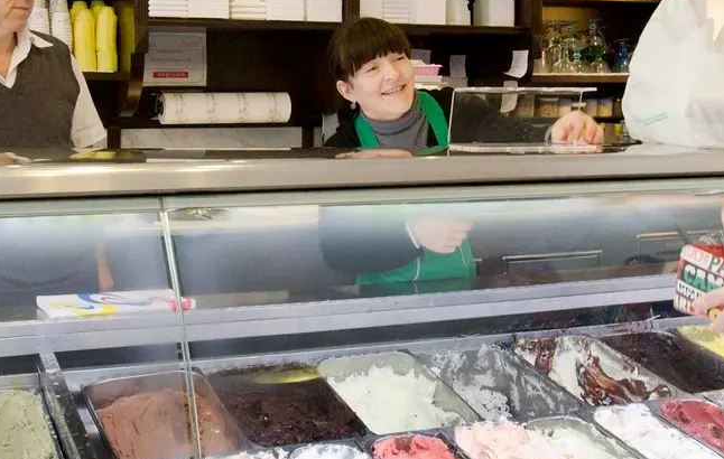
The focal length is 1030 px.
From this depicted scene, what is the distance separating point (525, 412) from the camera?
214 cm

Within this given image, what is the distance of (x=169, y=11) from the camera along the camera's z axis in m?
4.50

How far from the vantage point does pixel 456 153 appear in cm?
195

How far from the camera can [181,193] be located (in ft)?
5.64

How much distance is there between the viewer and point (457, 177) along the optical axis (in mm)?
1855

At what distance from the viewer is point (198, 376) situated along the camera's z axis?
6.40ft

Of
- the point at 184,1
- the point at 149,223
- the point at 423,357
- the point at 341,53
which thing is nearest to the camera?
the point at 149,223

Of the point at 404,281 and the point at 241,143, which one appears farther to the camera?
the point at 241,143

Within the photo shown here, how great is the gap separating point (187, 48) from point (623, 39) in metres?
2.49

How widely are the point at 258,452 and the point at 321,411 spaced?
0.20 m

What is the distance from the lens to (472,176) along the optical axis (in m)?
1.87

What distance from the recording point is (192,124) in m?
4.87

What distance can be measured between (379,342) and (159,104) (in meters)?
2.91

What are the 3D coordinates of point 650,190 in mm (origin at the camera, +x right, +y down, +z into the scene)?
(566, -76, 1994)

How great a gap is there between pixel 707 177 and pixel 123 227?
1.14m

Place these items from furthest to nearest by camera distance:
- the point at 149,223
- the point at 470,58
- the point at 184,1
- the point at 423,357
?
the point at 470,58, the point at 184,1, the point at 423,357, the point at 149,223

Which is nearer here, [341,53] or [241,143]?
[341,53]

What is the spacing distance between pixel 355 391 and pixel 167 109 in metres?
2.87

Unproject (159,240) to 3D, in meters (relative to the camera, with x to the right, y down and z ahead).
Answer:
(-0.33, 0.02, 1.74)

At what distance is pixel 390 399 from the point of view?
209 cm

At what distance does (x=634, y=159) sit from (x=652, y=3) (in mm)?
4120

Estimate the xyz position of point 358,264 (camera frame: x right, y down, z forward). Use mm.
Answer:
(-7, 67, 1950)
